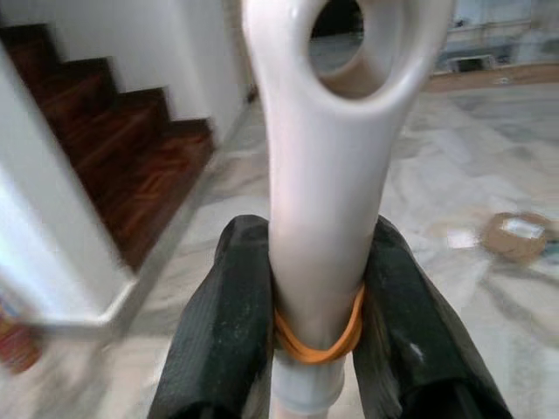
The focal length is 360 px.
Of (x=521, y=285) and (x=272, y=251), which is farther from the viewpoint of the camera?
(x=521, y=285)

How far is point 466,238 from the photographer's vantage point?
112.2cm

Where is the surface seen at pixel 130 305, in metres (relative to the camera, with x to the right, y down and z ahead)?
(-0.438, 0.284, 1.031)

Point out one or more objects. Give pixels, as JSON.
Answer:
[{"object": "white handle", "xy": [327, 175]}]

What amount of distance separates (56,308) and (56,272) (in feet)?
0.498

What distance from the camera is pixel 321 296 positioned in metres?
0.068

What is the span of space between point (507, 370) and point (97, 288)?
1012mm

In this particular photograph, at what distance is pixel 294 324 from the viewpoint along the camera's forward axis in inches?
2.77

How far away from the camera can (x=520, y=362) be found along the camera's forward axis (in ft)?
2.674

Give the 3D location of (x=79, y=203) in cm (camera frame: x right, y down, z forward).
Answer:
(-50.0, -1.0, 88.1)

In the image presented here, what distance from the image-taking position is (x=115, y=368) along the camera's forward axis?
3.052ft

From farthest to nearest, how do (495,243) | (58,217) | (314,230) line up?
(495,243), (58,217), (314,230)

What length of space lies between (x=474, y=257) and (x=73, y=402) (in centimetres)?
114.7

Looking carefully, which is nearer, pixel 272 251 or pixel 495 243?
pixel 272 251

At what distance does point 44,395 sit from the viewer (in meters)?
0.903

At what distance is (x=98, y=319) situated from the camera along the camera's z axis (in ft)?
3.125

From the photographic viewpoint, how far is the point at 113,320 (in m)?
0.959
